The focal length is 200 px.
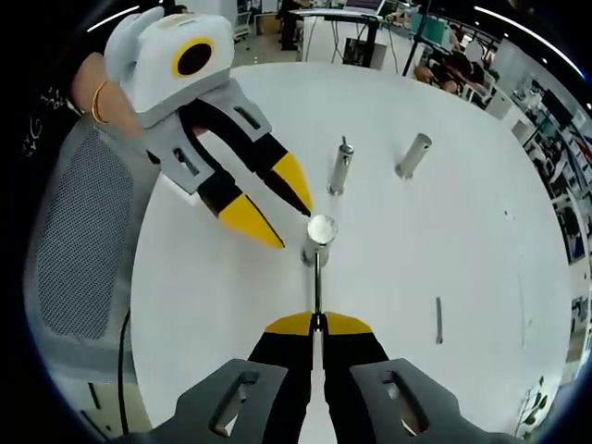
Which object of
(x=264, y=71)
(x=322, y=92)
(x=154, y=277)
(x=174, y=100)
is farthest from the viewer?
(x=264, y=71)

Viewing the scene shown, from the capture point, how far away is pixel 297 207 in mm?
147

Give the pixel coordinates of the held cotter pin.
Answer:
[317,282]

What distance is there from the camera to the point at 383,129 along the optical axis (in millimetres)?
271

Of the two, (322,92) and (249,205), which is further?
(322,92)

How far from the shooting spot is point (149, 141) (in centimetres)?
8.7

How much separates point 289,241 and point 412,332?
0.15 metres

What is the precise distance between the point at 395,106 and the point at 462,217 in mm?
253

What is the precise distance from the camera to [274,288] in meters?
0.17

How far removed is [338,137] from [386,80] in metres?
0.33

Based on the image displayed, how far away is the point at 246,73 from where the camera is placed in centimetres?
35.9

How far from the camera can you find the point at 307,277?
0.17m

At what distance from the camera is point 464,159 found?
0.27 meters

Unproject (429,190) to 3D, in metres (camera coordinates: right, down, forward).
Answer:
(0.164, -0.048, 0.226)

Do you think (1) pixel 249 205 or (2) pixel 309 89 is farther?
(2) pixel 309 89

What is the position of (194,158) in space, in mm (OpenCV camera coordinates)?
(-72, -42, 104)

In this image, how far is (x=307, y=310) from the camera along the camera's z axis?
0.531 feet

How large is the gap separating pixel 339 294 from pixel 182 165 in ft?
0.53
